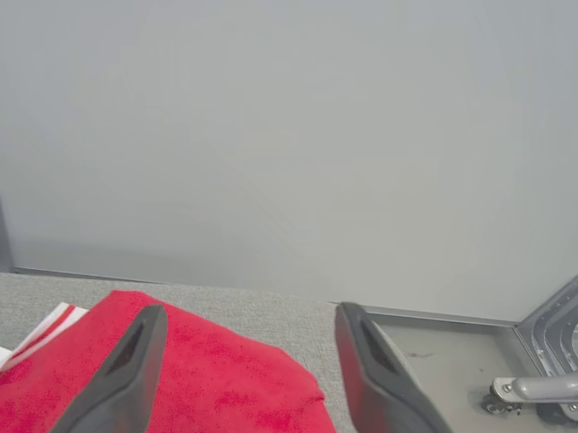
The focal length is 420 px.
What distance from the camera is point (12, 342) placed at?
22.5cm

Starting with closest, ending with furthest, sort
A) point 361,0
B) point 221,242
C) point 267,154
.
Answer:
point 361,0 → point 267,154 → point 221,242

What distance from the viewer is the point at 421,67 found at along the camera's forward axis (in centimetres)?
48.1

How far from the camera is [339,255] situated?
693 mm

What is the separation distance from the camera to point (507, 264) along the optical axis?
2.510 feet

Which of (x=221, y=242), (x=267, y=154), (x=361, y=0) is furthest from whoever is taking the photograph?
(x=221, y=242)

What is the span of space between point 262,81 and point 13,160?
1.018 ft

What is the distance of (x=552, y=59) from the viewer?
49.9 centimetres

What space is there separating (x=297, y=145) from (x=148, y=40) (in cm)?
20.7

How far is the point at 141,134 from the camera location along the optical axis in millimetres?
481

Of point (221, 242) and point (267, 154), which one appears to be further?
point (221, 242)

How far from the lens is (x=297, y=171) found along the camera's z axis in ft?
1.823

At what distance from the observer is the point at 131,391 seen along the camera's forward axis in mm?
77

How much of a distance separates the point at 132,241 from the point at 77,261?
0.101 meters

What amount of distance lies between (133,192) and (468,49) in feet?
1.387

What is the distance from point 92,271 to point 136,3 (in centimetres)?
41.1

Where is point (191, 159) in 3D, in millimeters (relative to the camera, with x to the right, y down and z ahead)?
(-121, -70, 515)

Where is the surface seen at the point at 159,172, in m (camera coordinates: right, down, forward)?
(-0.164, -0.055, 0.522)

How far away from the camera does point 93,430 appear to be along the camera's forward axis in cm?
6.6

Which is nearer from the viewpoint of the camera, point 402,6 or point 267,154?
point 402,6

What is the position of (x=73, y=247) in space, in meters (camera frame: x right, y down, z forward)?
(-0.318, 0.045, 0.591)

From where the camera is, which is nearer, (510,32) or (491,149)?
(510,32)

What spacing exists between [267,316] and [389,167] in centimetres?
32.7
